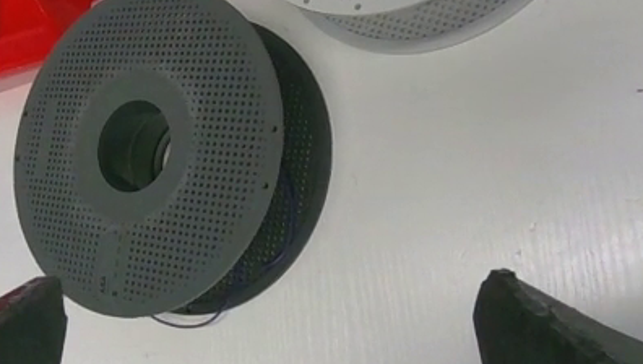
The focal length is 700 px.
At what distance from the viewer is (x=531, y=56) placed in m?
0.382

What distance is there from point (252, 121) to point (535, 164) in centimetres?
14.9

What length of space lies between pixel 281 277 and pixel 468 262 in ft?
0.374

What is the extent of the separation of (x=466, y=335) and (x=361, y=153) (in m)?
0.119

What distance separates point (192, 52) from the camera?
1.285 ft

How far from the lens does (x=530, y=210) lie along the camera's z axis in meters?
0.370

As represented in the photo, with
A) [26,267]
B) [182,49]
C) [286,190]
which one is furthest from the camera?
[26,267]

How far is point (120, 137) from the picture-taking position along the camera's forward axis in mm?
427

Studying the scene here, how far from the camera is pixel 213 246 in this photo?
1.212ft

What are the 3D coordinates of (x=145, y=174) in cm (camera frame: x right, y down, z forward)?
(-11.4, -0.5, 43.9)

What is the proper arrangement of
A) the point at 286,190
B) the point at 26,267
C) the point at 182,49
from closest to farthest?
the point at 182,49
the point at 286,190
the point at 26,267

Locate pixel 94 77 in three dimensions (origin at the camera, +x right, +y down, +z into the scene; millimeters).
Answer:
(-141, -65, 420)

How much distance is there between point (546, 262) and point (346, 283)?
0.364 ft

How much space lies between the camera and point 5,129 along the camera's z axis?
55.3 cm

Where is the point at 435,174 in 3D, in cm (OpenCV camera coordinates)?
(6.1, -0.4, 39.4)

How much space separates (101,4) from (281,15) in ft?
0.372

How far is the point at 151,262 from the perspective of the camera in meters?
0.384

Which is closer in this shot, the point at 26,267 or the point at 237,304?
the point at 237,304

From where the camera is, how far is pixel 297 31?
0.447 m

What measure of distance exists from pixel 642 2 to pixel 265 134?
200 mm

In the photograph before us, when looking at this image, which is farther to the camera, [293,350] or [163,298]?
[293,350]

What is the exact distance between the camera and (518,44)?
1.265ft

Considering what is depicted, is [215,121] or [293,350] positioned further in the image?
[293,350]
